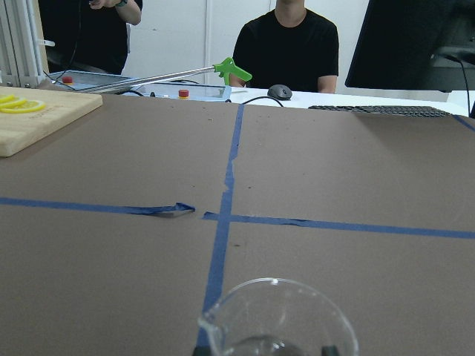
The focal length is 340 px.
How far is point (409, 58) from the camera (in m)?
0.693
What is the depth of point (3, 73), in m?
0.608
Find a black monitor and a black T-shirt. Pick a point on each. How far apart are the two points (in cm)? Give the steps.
Black monitor: at (408, 40), depth ~ 67.0 cm
Black T-shirt: at (289, 55), depth ~ 152.4 cm
Gap across the image ~ 29.0 cm
Depth gap = 152.4 - 67.0 = 85.4 cm
Straight-line distance = sqrt(gap across the image**2 + depth gap**2) = sqrt(29.0**2 + 85.4**2) = 90.2 cm
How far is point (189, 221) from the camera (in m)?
0.283
